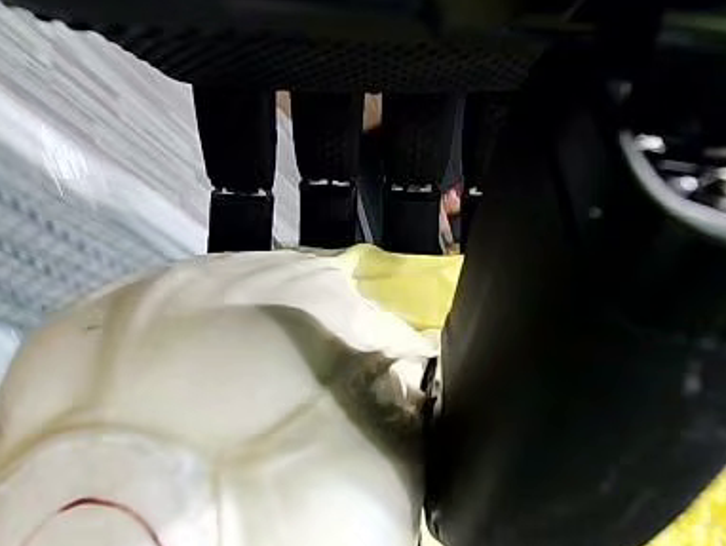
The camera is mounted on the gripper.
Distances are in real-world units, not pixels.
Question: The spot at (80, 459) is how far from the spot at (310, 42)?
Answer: approximately 6.6 cm

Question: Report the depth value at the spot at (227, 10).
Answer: approximately 6.1 cm

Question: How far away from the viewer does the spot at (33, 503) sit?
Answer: approximately 8.5 cm

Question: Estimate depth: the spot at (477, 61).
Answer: approximately 6.8 cm

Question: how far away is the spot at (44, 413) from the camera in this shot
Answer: approximately 9.0 cm

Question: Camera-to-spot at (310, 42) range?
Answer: approximately 7.0 cm

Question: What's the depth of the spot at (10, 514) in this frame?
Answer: approximately 8.6 cm

